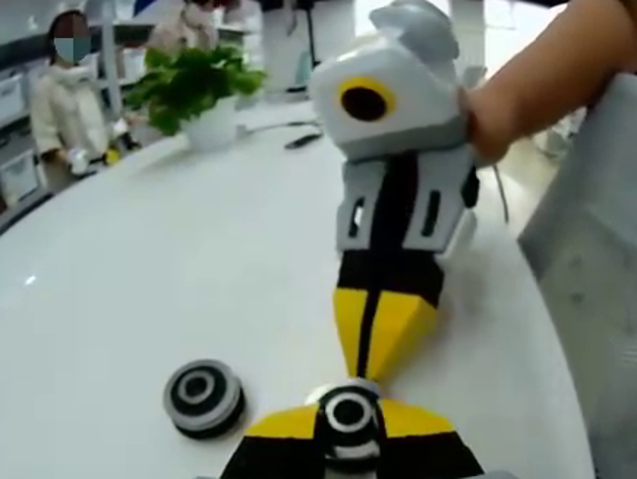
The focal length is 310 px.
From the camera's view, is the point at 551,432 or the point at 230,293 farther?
the point at 230,293

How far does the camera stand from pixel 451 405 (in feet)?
0.421

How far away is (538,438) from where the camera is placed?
0.098m

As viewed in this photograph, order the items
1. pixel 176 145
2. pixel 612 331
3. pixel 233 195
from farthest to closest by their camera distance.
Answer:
pixel 176 145
pixel 233 195
pixel 612 331

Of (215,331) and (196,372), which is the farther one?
(215,331)

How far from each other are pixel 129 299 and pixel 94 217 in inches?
13.40

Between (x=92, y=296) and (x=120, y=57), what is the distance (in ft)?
8.571

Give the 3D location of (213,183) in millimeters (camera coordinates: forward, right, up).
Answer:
(488, -173, 92)

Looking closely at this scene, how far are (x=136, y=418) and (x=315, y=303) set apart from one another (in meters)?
0.140

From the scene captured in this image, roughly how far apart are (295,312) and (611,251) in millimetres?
236

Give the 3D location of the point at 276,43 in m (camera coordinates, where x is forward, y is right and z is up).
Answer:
(4.126, -0.712, 3.032)

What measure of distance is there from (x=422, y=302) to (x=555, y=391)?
3.79 inches

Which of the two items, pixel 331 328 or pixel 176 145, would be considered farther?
pixel 176 145

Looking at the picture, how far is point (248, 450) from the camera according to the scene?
2.91 inches

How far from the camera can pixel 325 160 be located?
0.518m

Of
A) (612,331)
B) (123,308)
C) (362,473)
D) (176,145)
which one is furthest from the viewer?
(176,145)

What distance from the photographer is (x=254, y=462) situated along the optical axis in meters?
0.069

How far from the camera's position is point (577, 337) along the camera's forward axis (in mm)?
153

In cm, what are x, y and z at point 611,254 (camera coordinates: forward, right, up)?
(15.1, 20.9, -0.5)

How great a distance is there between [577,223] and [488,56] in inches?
198.39

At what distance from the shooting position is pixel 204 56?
24.41 inches

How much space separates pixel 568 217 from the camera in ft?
0.676

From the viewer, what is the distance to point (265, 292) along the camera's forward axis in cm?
22.6
